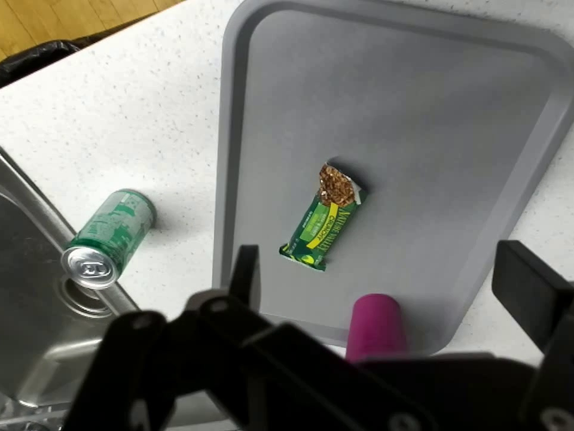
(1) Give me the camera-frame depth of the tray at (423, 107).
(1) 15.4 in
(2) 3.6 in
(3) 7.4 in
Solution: (1) 15.4 in
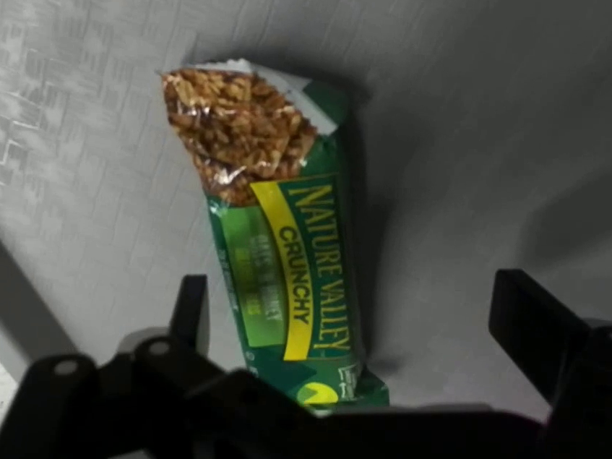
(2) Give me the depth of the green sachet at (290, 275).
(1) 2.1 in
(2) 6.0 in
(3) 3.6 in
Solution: (2) 6.0 in
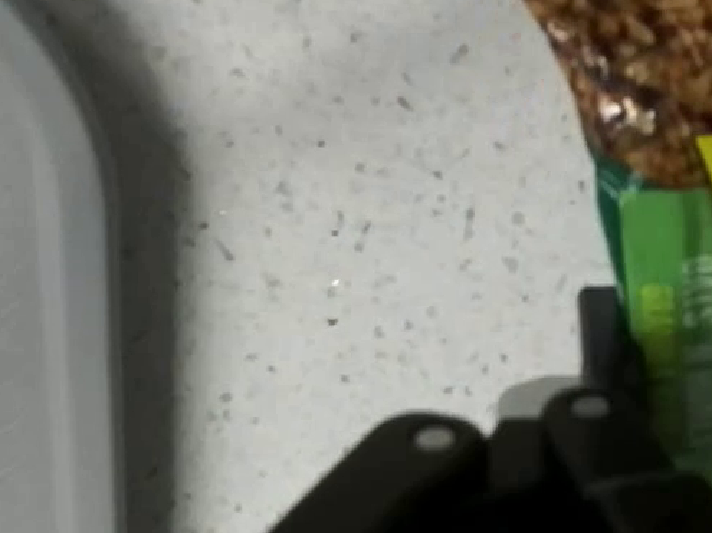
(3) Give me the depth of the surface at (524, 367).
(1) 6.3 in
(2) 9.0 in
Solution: (2) 9.0 in
